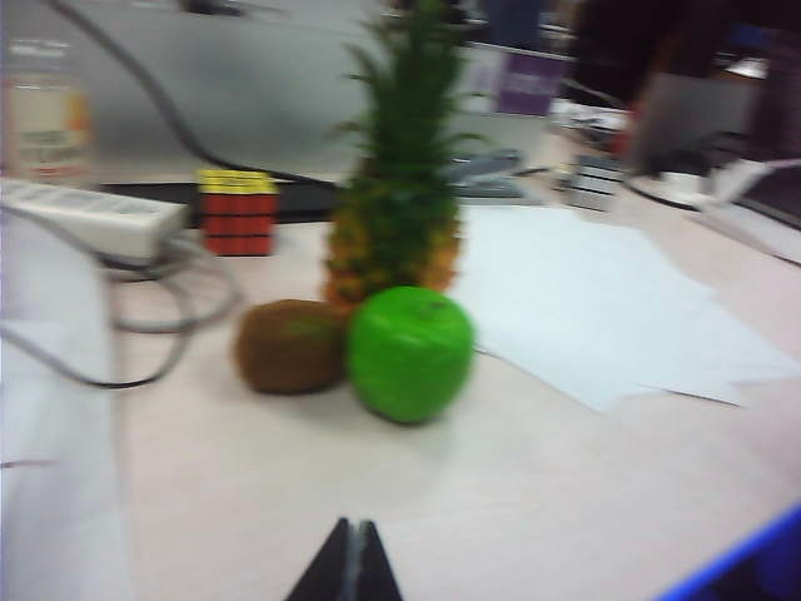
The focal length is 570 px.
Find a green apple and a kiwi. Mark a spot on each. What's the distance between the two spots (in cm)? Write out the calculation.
Green apple: at (409, 338), depth: about 31.5 cm
Kiwi: at (290, 341), depth: about 32.9 cm
Gap across the image: about 6.9 cm
Depth gap = 32.9 - 31.5 = 1.4 cm
Straight-line distance = sqrt(gap across the image^2 + depth gap^2) = sqrt(6.9^2 + 1.4^2) = 7.0 cm
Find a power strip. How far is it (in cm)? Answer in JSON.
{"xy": [120, 226], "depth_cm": 41.8}
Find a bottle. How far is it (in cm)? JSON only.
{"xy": [45, 128], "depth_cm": 46.5}
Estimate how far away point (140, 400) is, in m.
0.33
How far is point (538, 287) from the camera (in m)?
0.55
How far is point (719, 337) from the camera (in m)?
0.52
